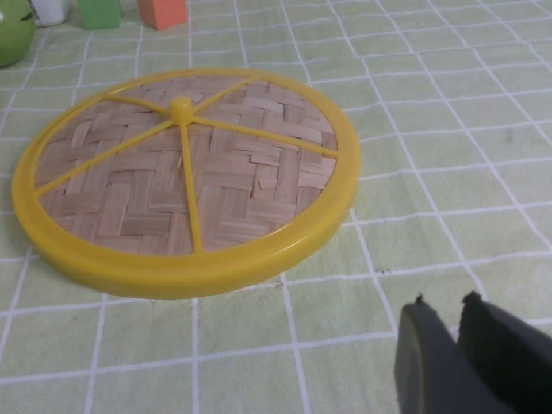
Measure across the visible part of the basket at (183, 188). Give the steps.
Actual size: about 21.1 cm
Edges: (15, 209), (359, 158)
Size in pixels = sqrt((359 - 15)^2 + (209 - 158)^2) = 348 px
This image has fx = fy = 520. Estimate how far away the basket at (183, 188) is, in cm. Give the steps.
Depth = focal length * actual size / size in pixels = 520 * 21.1 / 348 = 31.5 cm
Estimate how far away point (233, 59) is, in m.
0.46
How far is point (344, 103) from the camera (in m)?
0.40
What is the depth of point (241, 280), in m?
0.28
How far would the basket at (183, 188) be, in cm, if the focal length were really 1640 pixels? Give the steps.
Depth = focal length * actual size / size in pixels = 1640 * 21.1 / 348 = 99.4 cm
